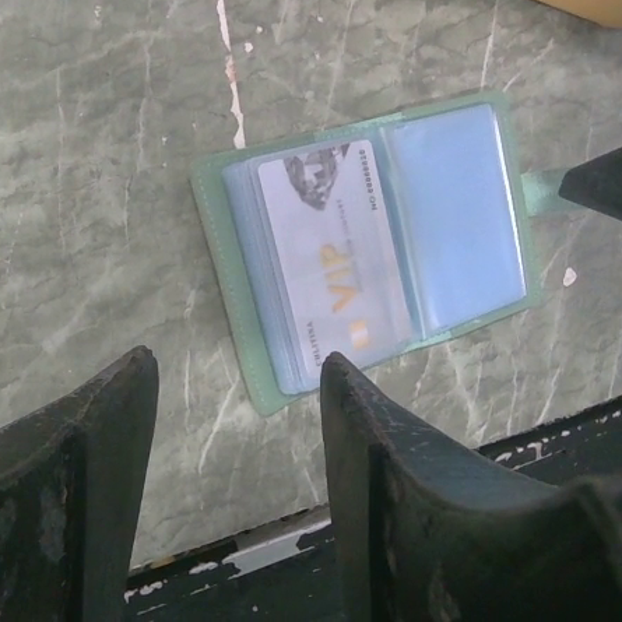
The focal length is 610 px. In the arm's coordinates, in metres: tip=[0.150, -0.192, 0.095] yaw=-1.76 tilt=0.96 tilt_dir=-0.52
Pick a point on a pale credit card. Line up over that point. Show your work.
Pale credit card: at (319, 185)
Where the gripper would land: (148, 334)
Error right in the image ~ 0.062 m
Error up in the image ~ 0.059 m
Image right, in the arm's axes = (cos(yaw), sin(yaw)) = (cos(-1.76), sin(-1.76)) = (-0.188, -0.982)
Image up, in the arm's axes = (-sin(yaw), cos(yaw)) = (0.982, -0.188)
Move = error right * image right + error up * image up = 0.062 * (-0.188, -0.982) + 0.059 * (0.982, -0.188) = (0.046, -0.072) m
New position = tip + move = (0.150, -0.192) + (0.046, -0.072) = (0.196, -0.264) m
Length of the move = sqrt(0.046**2 + (-0.072)**2) = 0.085 m
Already lined up (within 0.02 m)? 0.085 >= 0.02, so no
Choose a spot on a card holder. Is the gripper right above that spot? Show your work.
Card holder: at (365, 222)
Where the gripper would land: (148, 334)
Error right in the image ~ 0.085 m
Error up in the image ~ 0.045 m
Image right, in the arm's axes = (cos(yaw), sin(yaw)) = (cos(-1.76), sin(-1.76)) = (-0.188, -0.982)
Image up, in the arm's axes = (-sin(yaw), cos(yaw)) = (0.982, -0.188)
Move = error right * image right + error up * image up = 0.085 * (-0.188, -0.982) + 0.045 * (0.982, -0.188) = (0.028, -0.092) m
New position = tip + move = (0.150, -0.192) + (0.028, -0.092) = (0.178, -0.284) m
Length of the move = sqrt(0.028**2 + (-0.092)**2) = 0.096 m
Lined up (within 0.02 m)? 0.096 >= 0.02, so no
